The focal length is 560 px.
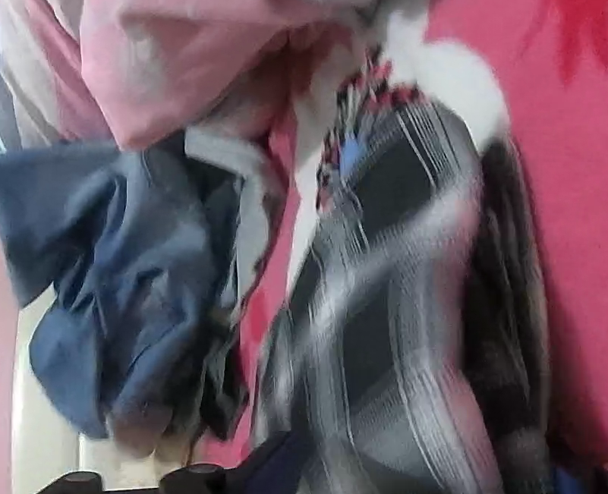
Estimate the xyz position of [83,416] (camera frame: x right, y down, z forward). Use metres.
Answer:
(-0.258, 0.183, 0.585)

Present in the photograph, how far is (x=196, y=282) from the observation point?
0.556 metres

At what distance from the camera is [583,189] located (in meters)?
0.130

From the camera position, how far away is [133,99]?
29.5 centimetres

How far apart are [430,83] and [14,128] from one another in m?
0.501

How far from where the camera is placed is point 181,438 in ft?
2.123

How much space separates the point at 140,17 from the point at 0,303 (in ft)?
4.457

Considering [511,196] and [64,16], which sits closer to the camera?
[511,196]

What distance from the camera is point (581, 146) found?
0.131 m

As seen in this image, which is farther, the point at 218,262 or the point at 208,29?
the point at 218,262

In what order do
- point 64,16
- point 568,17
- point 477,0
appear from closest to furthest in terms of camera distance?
1. point 568,17
2. point 477,0
3. point 64,16

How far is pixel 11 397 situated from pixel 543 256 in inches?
58.52

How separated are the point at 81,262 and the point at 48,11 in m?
0.269

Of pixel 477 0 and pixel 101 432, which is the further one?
pixel 101 432

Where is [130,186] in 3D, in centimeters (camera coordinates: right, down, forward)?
(-17.6, -6.3, 54.6)

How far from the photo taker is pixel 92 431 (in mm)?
594

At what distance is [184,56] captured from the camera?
275 millimetres

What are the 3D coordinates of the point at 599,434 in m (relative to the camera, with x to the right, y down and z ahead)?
(0.070, 0.045, 0.115)

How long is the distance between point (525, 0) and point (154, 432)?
0.613 m

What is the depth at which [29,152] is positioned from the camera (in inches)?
21.28

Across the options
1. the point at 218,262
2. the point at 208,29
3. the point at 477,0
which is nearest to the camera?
the point at 477,0

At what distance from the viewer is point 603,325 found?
11.9 centimetres
